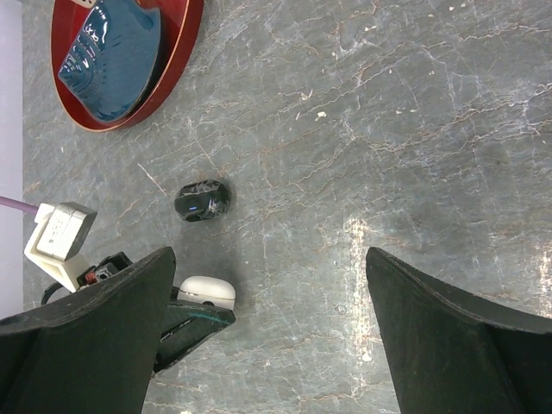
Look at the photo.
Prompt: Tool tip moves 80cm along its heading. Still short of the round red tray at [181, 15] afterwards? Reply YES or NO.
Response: NO

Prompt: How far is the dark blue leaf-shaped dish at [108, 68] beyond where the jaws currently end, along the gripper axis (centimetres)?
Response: 33.4cm ahead.

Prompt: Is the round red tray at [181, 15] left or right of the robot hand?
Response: My answer: left.

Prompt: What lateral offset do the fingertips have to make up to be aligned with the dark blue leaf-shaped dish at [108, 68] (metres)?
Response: Close to 0.209m left.

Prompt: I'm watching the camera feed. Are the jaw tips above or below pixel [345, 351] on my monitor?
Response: In the picture, the jaw tips are above pixel [345, 351].

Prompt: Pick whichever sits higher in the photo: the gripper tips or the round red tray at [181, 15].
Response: In the photo, the round red tray at [181, 15] appears higher than the gripper tips.

